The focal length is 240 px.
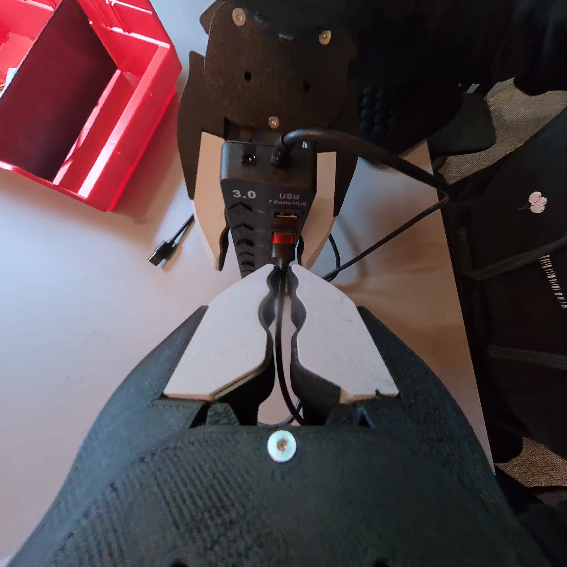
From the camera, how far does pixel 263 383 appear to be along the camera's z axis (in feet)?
0.236

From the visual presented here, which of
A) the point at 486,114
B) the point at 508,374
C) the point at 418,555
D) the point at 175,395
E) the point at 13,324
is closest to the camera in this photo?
the point at 418,555

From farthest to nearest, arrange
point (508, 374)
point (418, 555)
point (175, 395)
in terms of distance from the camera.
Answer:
point (508, 374) → point (175, 395) → point (418, 555)

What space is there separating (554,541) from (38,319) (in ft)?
1.815

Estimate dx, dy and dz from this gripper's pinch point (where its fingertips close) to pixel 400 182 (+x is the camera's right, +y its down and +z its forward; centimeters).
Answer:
(14.3, -11.4, 14.5)

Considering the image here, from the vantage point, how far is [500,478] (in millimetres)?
233

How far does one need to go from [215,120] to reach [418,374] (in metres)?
0.153

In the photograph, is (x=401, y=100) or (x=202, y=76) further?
(x=401, y=100)

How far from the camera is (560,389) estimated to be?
204 mm

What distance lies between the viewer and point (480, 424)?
0.812 ft

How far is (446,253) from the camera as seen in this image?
0.899ft

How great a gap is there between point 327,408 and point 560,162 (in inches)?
11.21

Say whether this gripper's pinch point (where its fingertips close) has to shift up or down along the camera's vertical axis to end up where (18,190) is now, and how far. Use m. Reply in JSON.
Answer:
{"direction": "up", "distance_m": 0.110}

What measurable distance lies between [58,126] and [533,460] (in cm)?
156.2

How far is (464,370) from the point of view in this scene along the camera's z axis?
25.5 cm

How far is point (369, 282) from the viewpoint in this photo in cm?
27.3

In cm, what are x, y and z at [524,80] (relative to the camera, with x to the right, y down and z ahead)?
(26.8, -22.5, 26.4)

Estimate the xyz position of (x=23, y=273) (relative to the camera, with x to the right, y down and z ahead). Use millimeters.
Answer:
(-315, -12, 287)

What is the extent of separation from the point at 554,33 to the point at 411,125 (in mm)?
122

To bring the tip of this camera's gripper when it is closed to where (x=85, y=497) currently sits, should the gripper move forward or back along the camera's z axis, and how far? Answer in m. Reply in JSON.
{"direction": "back", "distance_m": 0.099}

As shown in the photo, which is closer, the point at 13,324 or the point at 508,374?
the point at 508,374

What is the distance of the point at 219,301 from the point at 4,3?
51.1 centimetres

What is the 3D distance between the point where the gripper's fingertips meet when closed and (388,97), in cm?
28.1

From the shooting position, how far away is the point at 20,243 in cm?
29.3

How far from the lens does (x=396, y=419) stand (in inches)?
2.30

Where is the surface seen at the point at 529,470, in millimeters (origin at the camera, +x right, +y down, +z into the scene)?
(896, 681, 866)
